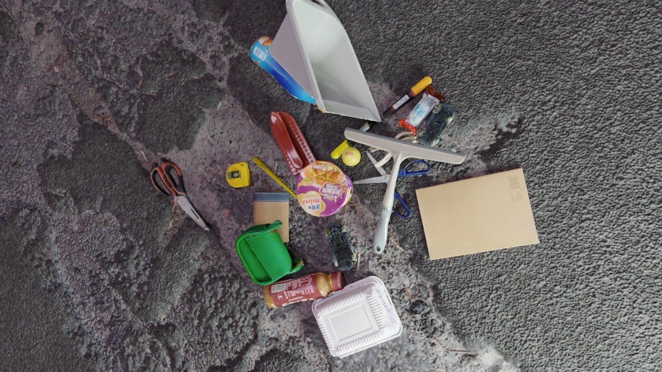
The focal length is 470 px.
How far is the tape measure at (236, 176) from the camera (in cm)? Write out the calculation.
Edges: (238, 162), (238, 188)
True span across the view ≈ 5.9 cm
Apparent span = 188 − 162 = 26 px
Depth = focal length × true span ÷ apparent span = 470 × 5.9 ÷ 26 = 106.7 cm
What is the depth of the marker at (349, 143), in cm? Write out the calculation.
Edges: (331, 158), (372, 121)
True span across the view ≈ 11.8 cm
Apparent span = √((372 − 331)² + (158 − 121)²) = 55 px
Depth = focal length × true span ÷ apparent span = 470 × 11.8 ÷ 55 = 100.8 cm
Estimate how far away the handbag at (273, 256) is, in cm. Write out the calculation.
Edges: (254, 225), (280, 278)
True span across the view ≈ 13.0 cm
Apparent span = √((280 − 254)² + (278 − 225)²) = 59 px
Depth = focal length × true span ÷ apparent span = 470 × 13.0 ÷ 59 = 103.6 cm
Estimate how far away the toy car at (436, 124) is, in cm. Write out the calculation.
Edges: (447, 104), (421, 144)
True span across the view ≈ 9.6 cm
Apparent span = √((447 − 421)² + (144 − 104)²) = 48 px
Depth = focal length × true span ÷ apparent span = 470 × 9.6 ÷ 48 = 94.0 cm
